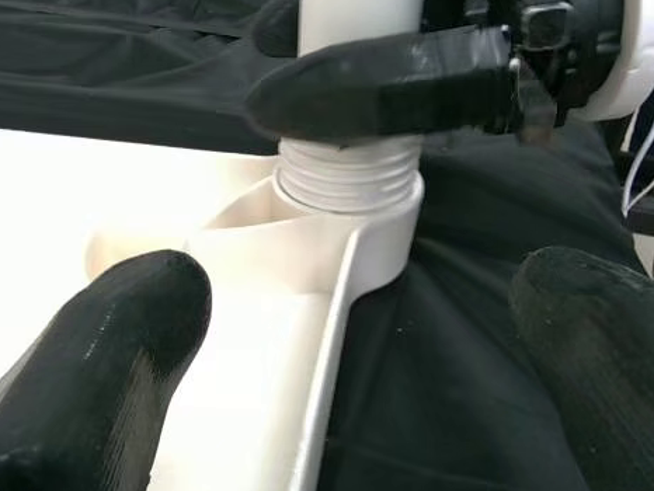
- distance camera the corner socket near (341, 230)
Give it in cm.
= 19.8
- Please verify whether the lens is less than 10 centimetres from the spot at (630, 300). Reply YES or NO.
= YES
- For the spot at (546, 90) and the spot at (135, 291), which is farther from the camera?
= spot at (546, 90)
- How much greater is the camera distance to the spot at (559, 219) than to the spot at (411, 306) in cm?
= 5.8
- Which of the spot at (376, 275) and the spot at (611, 204) is at the greater distance from the camera?
= spot at (611, 204)
- Taking depth into account, what's the distance between the spot at (376, 275) and the corner socket near (341, 230) in cm?
= 2.7
